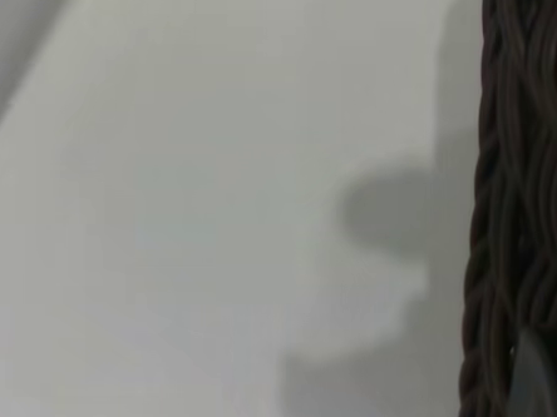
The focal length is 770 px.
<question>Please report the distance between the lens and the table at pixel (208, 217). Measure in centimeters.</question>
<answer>31.1</answer>
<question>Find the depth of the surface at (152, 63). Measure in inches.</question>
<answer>12.6</answer>
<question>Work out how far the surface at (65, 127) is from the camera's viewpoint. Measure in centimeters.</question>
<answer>33.1</answer>
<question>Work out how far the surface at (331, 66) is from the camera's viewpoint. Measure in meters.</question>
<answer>0.299</answer>
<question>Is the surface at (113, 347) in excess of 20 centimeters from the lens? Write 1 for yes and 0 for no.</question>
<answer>1</answer>
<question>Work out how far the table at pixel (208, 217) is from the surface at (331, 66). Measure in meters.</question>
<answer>0.077</answer>
